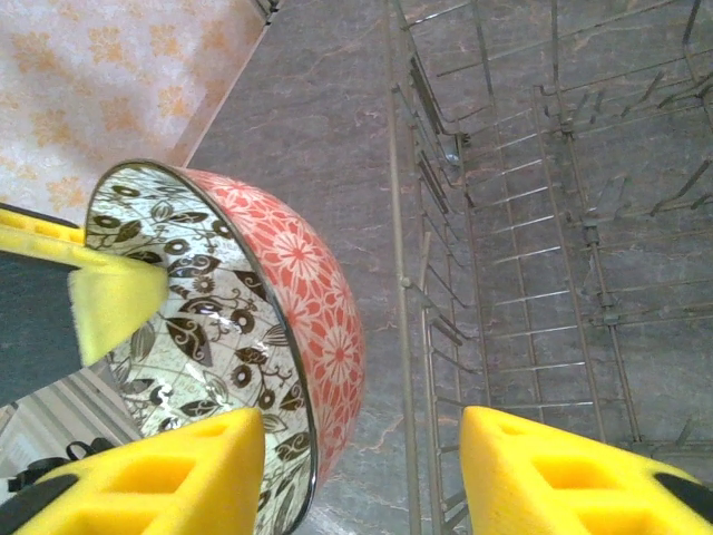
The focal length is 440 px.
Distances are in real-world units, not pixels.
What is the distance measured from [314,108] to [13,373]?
1.828ft

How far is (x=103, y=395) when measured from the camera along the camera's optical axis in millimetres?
605

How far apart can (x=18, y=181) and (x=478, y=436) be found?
0.72 metres

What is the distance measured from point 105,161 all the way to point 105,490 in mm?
739

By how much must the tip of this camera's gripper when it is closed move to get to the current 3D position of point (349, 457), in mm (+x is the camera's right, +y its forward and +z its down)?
(-12, 337, 157)

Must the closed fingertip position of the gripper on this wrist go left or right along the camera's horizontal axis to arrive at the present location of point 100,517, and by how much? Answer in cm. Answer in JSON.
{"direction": "left", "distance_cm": 3.5}

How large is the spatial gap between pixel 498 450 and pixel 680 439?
355 mm

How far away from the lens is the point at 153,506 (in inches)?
2.26

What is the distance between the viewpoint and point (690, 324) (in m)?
0.35

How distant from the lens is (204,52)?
751mm

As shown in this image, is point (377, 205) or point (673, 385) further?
point (377, 205)

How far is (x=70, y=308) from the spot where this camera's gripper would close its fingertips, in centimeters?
10.3

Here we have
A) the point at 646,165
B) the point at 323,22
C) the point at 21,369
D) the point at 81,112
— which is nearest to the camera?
the point at 21,369

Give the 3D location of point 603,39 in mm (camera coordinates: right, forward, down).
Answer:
(267, 475, -247)

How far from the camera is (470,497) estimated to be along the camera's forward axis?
88 millimetres

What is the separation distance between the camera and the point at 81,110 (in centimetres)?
62.8

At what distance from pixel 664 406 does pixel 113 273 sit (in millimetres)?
394

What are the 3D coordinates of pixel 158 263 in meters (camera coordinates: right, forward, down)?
(-0.082, 0.175, 0.000)

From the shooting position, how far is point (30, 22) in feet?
1.81

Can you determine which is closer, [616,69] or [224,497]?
[224,497]

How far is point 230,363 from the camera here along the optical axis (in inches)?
7.35

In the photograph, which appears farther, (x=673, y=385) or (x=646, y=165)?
(x=646, y=165)

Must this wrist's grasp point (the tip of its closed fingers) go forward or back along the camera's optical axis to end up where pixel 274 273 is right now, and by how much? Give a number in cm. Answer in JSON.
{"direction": "forward", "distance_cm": 1.7}

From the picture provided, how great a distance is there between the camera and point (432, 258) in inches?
18.42

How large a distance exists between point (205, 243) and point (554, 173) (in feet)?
1.27

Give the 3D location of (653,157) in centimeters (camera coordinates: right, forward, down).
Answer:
(27.8, 41.0, -10.1)

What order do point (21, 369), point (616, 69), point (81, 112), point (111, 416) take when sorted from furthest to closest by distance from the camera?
1. point (81, 112)
2. point (111, 416)
3. point (616, 69)
4. point (21, 369)
